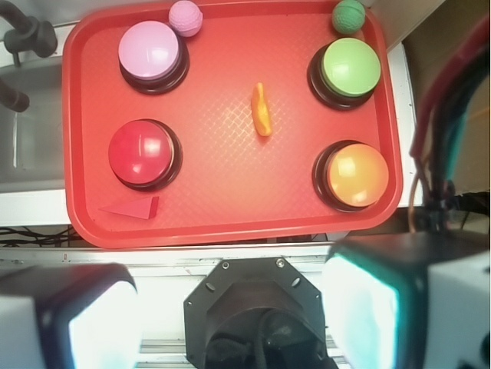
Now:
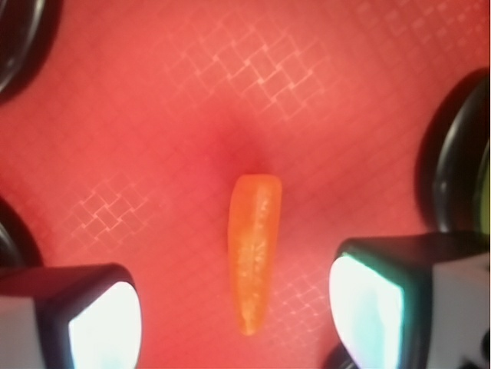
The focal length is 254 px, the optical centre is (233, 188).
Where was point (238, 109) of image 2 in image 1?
[249, 83]
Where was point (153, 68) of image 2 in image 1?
[222, 78]
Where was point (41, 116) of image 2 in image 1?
[187, 98]
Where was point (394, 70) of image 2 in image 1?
[292, 63]
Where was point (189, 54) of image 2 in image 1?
[232, 72]
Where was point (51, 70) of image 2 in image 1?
[189, 84]
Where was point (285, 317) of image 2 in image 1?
[287, 152]
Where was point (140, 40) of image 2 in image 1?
[217, 71]
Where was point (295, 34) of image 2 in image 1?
[260, 61]
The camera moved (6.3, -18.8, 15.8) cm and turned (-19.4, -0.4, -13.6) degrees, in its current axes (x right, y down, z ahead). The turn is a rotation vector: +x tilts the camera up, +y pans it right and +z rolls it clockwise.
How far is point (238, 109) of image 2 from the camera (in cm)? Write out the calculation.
In image 1: (249, 83)
Lens distortion: small
With the camera's turn undone = (249, 83) rotated by (19.4, 0.4, 13.6) degrees = (297, -29)
Disparity in y = -29 − 109 = -138 px
Pixels from centre = -29 − 188 = -217 px
Depth = (focal length × move down − pixels from centre × move ahead) ÷ disparity = (254 × (-18.8) − (-217) × 15.8) ÷ (-138) = (-4775.2 − (-3428.6)) ÷ (-138) = -1346.6 ÷ (-138) = 9.8 cm
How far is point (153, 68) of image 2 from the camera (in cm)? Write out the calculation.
In image 1: (222, 78)
Lens distortion: small
With the camera's turn undone = (222, 78) rotated by (19.4, 0.4, 13.6) degrees = (266, -46)
Disparity in y = -46 − 68 = -114 px
Pixels from centre = -46 − 188 = -234 px
Depth = (focal length × move down − pixels from centre × move ahead) ÷ disparity = (254 × (-18.8) − (-234) × 15.8) ÷ (-114) = (-4775.2 − (-3697.2)) ÷ (-114) = -1078 ÷ (-114) = 9.5 cm
